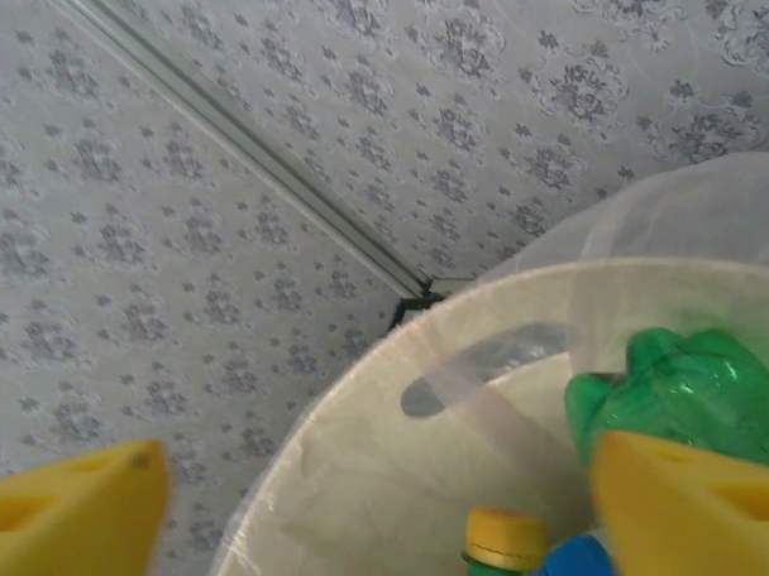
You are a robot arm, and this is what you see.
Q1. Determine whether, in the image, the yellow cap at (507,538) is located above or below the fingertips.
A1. below

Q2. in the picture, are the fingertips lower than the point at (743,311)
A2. yes

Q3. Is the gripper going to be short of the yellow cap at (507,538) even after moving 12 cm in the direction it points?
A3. no

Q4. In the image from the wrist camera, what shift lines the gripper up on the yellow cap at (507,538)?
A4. 4.6 cm right / 8.8 cm down

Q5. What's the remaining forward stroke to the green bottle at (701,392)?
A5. 3.4 cm

